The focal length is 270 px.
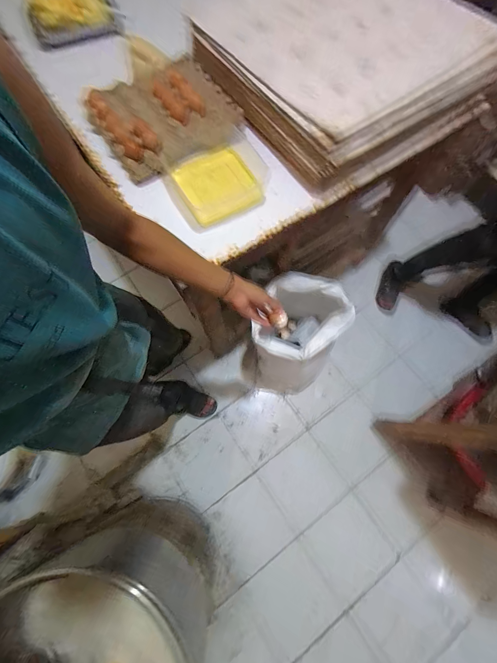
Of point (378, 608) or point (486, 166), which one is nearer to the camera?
point (378, 608)

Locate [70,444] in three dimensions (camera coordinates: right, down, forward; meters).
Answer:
(-0.305, 0.193, 0.463)

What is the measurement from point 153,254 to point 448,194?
6.214 feet

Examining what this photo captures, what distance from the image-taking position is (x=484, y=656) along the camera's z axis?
3.479ft

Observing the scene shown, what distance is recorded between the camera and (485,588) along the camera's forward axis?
1.18 m

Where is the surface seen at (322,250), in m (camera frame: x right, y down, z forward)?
(0.327, -0.358, 1.194)

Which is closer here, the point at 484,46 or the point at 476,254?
the point at 484,46

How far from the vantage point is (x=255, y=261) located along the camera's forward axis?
87.4 cm

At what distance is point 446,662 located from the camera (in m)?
1.08

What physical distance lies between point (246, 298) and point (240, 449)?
0.91m

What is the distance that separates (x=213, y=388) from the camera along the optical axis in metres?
1.29

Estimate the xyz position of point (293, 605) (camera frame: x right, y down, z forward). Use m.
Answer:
(0.179, 1.089, 1.074)

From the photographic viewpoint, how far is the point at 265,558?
107.3cm

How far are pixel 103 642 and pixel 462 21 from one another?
5.585 feet

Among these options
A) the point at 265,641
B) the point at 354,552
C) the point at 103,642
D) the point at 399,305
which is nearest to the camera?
the point at 103,642

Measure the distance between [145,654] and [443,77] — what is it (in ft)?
4.64

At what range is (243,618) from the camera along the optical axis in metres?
1.06

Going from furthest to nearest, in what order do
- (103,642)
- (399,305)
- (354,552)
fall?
(399,305)
(354,552)
(103,642)

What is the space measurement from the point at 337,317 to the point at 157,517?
1.05 m

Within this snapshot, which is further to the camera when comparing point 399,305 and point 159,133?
point 399,305

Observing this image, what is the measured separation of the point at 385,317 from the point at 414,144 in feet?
2.70

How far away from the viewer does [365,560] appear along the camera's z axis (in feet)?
3.67

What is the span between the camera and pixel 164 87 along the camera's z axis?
2.284 ft
